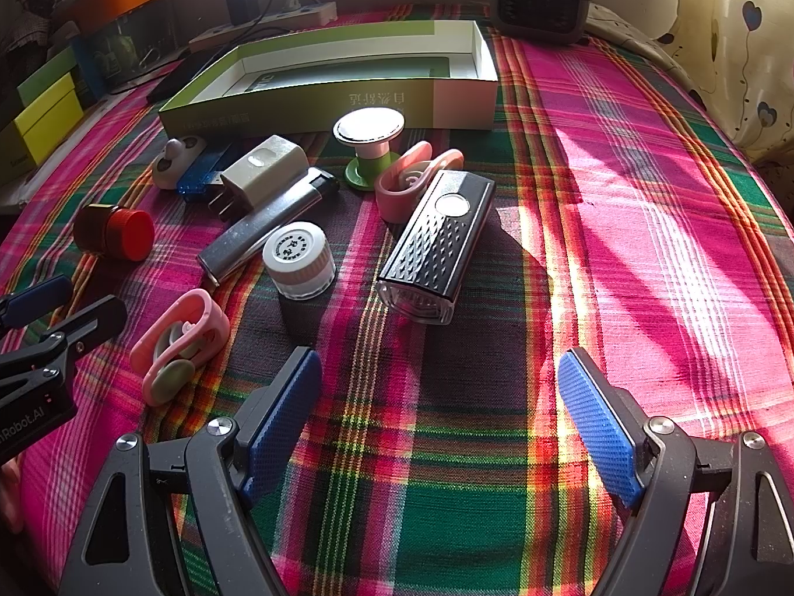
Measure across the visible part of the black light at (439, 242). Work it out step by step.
True size ≈ 2.6 cm
Edges: (404, 230), (472, 254)
Apparent size = √((472 − 404)² + (254 − 230)²) = 72 px
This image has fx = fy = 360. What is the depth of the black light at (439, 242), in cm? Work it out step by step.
Depth = focal length × true size ÷ apparent size = 360 × 2.6 ÷ 72 = 13.0 cm
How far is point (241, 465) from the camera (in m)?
0.060
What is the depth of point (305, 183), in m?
0.166
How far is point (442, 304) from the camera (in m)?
0.115
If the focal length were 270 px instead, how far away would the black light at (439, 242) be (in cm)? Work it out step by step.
Depth = focal length × true size ÷ apparent size = 270 × 2.6 ÷ 72 = 9.8 cm
